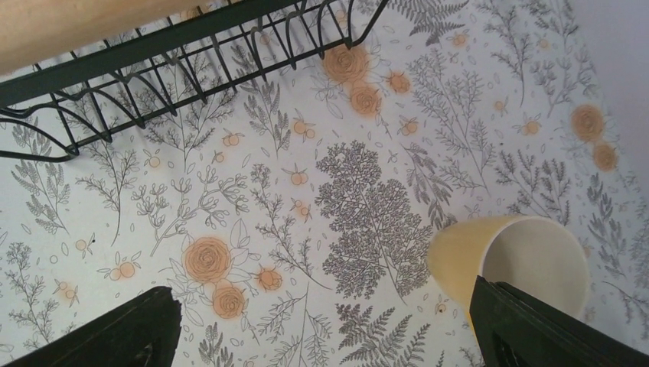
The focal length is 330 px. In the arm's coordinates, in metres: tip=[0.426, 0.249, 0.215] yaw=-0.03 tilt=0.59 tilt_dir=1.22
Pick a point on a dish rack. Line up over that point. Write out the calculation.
Dish rack: at (53, 86)
Where the gripper would land: (290, 249)
Error right in the picture ≈ -0.111 m
Error up in the picture ≈ 0.084 m
Picture right, in the arm's axes = (cos(yaw), sin(yaw)) = (cos(-0.03), sin(-0.03)) = (1.000, -0.030)
Picture up, in the arm's axes = (-sin(yaw), cos(yaw)) = (0.030, 1.000)
Move = error right × picture right + error up × picture up = -0.111 × (1.000, -0.030) + 0.084 × (0.030, 1.000) = (-0.108, 0.087) m
Target = tip + move = (0.426, 0.249) + (-0.108, 0.087) = (0.318, 0.336) m
Length of the move = √((-0.108)² + 0.087²) = 0.139 m
Lined up already (within 0.02 m)? 0.139 ≥ 0.02, so no
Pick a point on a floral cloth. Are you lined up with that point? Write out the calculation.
Floral cloth: at (269, 204)
Where the gripper would land: (290, 249)
Error right in the picture ≈ -0.020 m
Error up in the picture ≈ 0.041 m
Picture right, in the arm's axes = (cos(yaw), sin(yaw)) = (cos(-0.03), sin(-0.03)) = (1.000, -0.030)
Picture up, in the arm's axes = (-sin(yaw), cos(yaw)) = (0.030, 1.000)
Move = error right × picture right + error up × picture up = -0.020 × (1.000, -0.030) + 0.041 × (0.030, 1.000) = (-0.019, 0.042) m
Target = tip + move = (0.426, 0.249) + (-0.019, 0.042) = (0.407, 0.291) m
Length of the move = √((-0.019)² + 0.042²) = 0.046 m
Lined up (within 0.02 m)? 0.046 ≥ 0.02, so no
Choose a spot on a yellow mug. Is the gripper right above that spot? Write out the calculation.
Yellow mug: at (519, 250)
Where the gripper would land: (290, 249)
Error right in the picture ≈ 0.180 m
Error up in the picture ≈ -0.001 m
Picture right, in the arm's axes = (cos(yaw), sin(yaw)) = (cos(-0.03), sin(-0.03)) = (1.000, -0.030)
Picture up, in the arm's axes = (-sin(yaw), cos(yaw)) = (0.030, 1.000)
Move = error right × picture right + error up × picture up = 0.180 × (1.000, -0.030) + (-0.001) × (0.030, 1.000) = (0.180, -0.006) m
Target = tip + move = (0.426, 0.249) + (0.180, -0.006) = (0.606, 0.243) m
Length of the move = √(0.180² + (-0.006)²) = 0.180 m
Lined up (within 0.02 m)? 0.180 ≥ 0.02, so no
